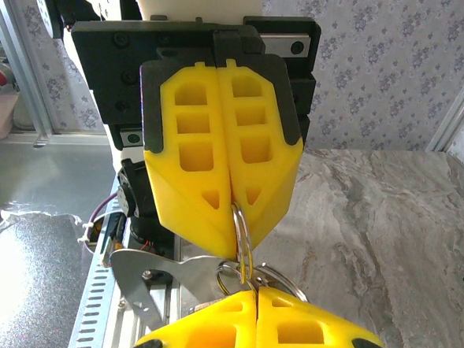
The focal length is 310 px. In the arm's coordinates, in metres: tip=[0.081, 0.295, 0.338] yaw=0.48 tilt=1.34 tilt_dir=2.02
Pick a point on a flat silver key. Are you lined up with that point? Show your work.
Flat silver key: pixel (154, 284)
Going straight down, the gripper lands: below the image
Error right in the image ≈ -0.104 m
Error up in the image ≈ 0.212 m
Image right, in the arm's axes = (cos(yaw), sin(yaw)) = (cos(0.48), sin(0.48)) = (0.887, 0.462)
Image up, in the arm's axes = (-sin(yaw), cos(yaw)) = (-0.462, 0.887)
Move = error right · image right + error up · image up = -0.104 · (0.887, 0.462) + 0.212 · (-0.462, 0.887) = (-0.190, 0.140) m
Target = tip + move = (0.081, 0.295) + (-0.190, 0.140) = (-0.109, 0.435) m
Distance to move = √((-0.190)² + 0.140²) = 0.236 m
Lined up (within 0.02 m)? 0.236 ≥ 0.02, so no
